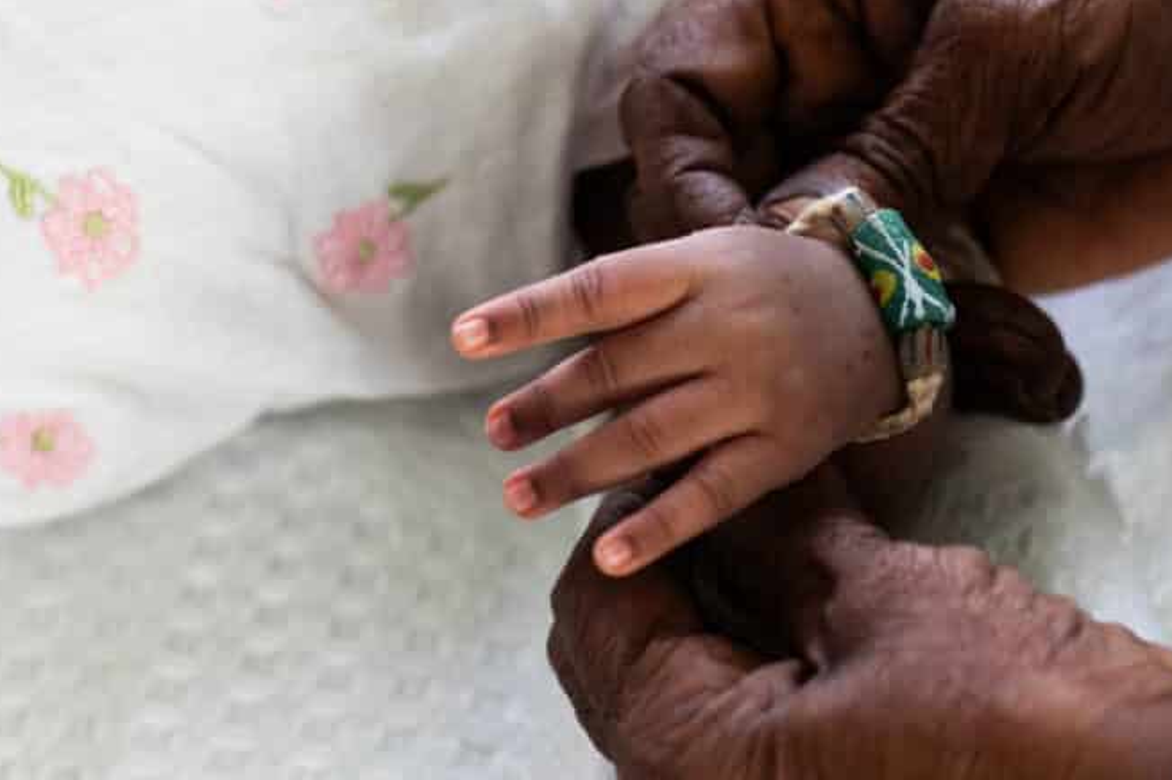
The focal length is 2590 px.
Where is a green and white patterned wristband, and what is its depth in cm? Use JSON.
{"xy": [893, 296], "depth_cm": 38.5}
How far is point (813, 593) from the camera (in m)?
0.380
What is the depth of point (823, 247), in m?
0.387
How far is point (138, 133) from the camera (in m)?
0.413
